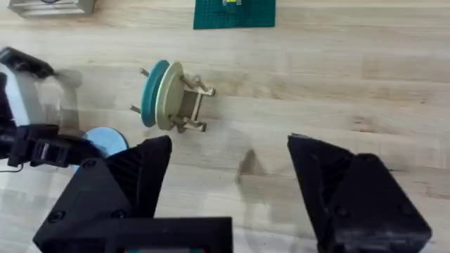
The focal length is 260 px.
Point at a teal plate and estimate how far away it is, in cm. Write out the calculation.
Pixel: (162, 66)
Opposite edges: (145, 125), (160, 60)
Size in pixels = sqrt((160 - 145)^2 + (125 - 60)^2) = 67 px
True size ≈ 10.5 cm
Distance from the camera = focal length * true size / size in pixels = 260 * 10.5 / 67 = 40.7 cm
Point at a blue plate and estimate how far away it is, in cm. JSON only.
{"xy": [107, 139], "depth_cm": 50.0}
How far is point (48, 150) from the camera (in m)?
0.404
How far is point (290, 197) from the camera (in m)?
0.425
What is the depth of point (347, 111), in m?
0.435
